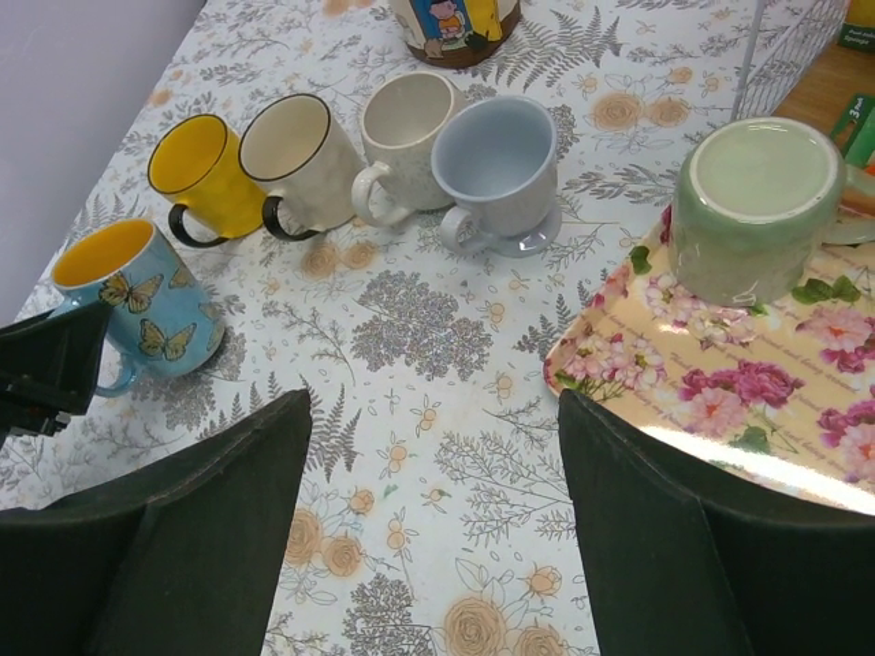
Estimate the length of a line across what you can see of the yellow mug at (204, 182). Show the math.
Actual size ≈ 11.2 cm
Endpoints: (178, 126), (229, 237)
Size in pixels = sqrt((229 - 178)^2 + (237 - 126)^2) = 122 px
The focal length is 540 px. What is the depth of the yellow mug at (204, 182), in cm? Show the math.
Distance = focal length * actual size / size in pixels = 540 * 11.2 / 122 = 49.6 cm
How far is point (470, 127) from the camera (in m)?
0.38
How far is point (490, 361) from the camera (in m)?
0.40
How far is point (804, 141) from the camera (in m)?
0.29
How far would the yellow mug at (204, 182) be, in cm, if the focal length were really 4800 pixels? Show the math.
Distance = focal length * actual size / size in pixels = 4800 * 11.2 / 122 = 440.7 cm
